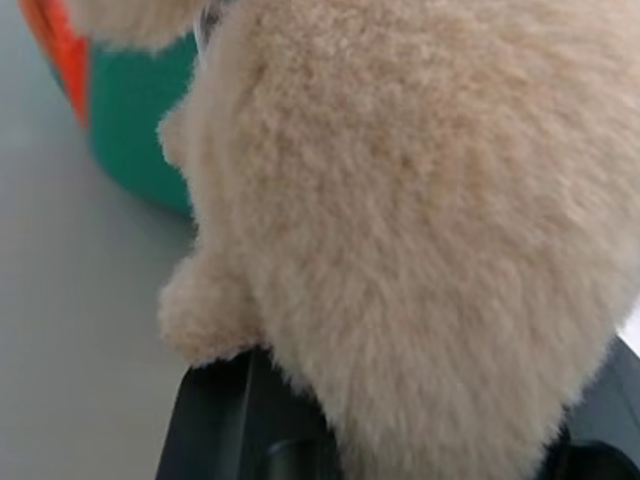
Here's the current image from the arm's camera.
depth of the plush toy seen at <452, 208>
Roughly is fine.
6cm
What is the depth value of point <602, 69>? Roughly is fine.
6cm
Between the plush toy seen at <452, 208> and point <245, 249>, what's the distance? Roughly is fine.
2cm
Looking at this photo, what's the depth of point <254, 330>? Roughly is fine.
7cm
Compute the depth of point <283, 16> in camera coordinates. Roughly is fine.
6cm
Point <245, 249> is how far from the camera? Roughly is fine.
7cm
